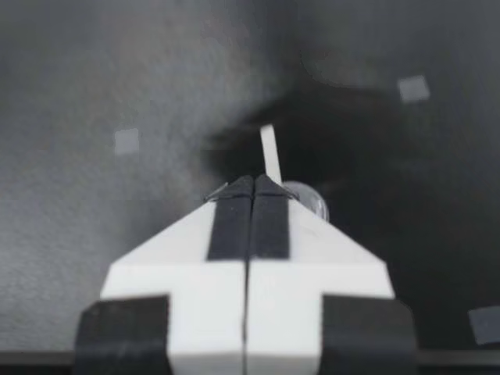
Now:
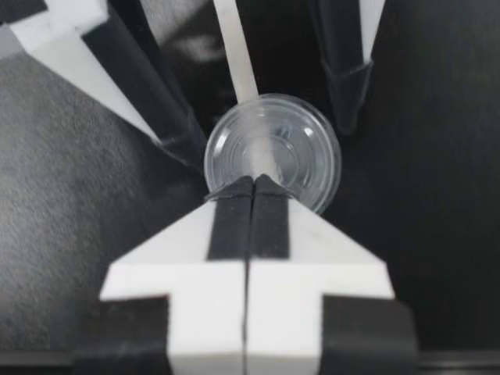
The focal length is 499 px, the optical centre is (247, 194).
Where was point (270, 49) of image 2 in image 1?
[293, 168]
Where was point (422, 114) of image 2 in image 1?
[379, 215]
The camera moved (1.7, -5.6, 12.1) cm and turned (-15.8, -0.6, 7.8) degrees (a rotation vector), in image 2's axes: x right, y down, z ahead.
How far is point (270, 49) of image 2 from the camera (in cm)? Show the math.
In image 1: (293, 168)
Lens distortion: small
Without the rotation = (293, 168) rotated by (15.8, 0.6, -7.8) degrees = (287, 18)
Shift in y = 18 - 49 = -31 px
Pixels from centre = 18 - 194 = -176 px
Depth = (focal length * move down - pixels from centre * move ahead) / shift = (499 * (-5.6) - (-176) * 12.1) / (-31) = (-2794.4 - (-2129.6)) / (-31) = -664.8 / (-31) = 21.4 cm
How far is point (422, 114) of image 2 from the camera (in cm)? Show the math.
In image 1: (379, 215)
Lens distortion: small
Without the rotation = (379, 215) rotated by (15.8, 0.6, -7.8) degrees = (381, 56)
Shift in y = 56 - 114 = -58 px
Pixels from centre = 56 - 194 = -138 px
Depth = (focal length * move down - pixels from centre * move ahead) / shift = (499 * (-5.6) - (-138) * 12.1) / (-58) = (-2794.4 - (-1669.8)) / (-58) = -1124.6 / (-58) = 19.4 cm
